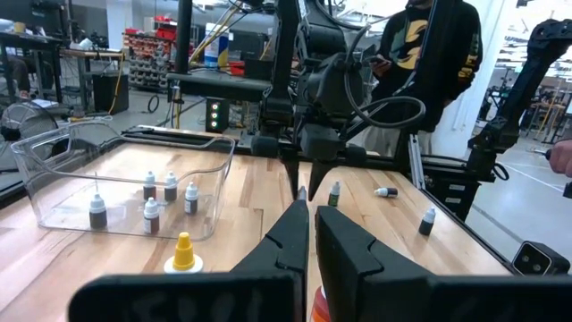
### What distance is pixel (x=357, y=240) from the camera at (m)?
0.074 m.

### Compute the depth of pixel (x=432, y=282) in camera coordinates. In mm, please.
36 mm.

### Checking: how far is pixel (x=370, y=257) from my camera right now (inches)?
2.5 in.

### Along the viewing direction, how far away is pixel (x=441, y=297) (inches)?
1.4 in.

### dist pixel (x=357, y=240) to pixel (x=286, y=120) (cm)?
37.4 cm.

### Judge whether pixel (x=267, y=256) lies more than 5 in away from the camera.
No.

